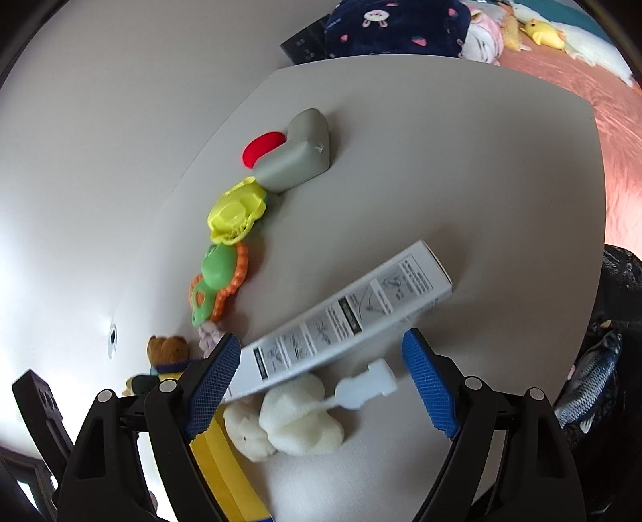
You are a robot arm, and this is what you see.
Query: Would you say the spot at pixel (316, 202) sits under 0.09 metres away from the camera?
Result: no
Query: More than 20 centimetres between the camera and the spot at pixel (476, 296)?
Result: no
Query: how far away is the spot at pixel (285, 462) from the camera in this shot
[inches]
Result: about 4.7 inches
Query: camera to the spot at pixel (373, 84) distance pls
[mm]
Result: about 196 millimetres
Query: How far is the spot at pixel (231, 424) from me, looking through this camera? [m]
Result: about 0.119 metres
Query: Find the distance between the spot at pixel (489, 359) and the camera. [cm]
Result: about 9.3 centimetres
